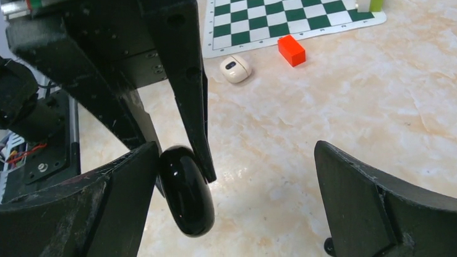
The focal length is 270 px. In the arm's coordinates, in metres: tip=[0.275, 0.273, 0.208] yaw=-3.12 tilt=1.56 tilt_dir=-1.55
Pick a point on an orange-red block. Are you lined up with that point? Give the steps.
Orange-red block: pixel (292, 50)
Where the gripper would land, going straight down: (273, 237)
Offset right in the picture ~ 0.056 m
Offset up in the picture ~ 0.269 m
Picture right, in the arm's axes = (cos(yaw), sin(yaw)) = (cos(-3.12), sin(-3.12)) = (-1.000, -0.022)
Picture up, in the arm's axes = (-sin(yaw), cos(yaw)) = (0.022, -1.000)
Move = offset right * picture right + offset up * picture up = 0.056 * (-1.000, -0.022) + 0.269 * (0.022, -1.000) = (-0.050, -0.270) m
Target = tip + move = (0.275, 0.273) + (-0.050, -0.270) = (0.225, 0.003) m
Distance to move = sqrt((-0.050)**2 + (-0.270)**2) = 0.275 m
Lined up (within 0.02 m)? 0.275 >= 0.02, so no
